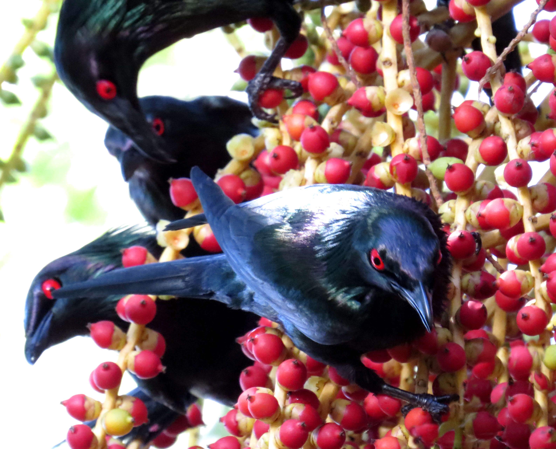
The physical width of the black bird at (316, 271) comes out to 77 millimetres.
Seen from the camera, the black bird at (316, 271) lies at a depth of 442 millimetres.
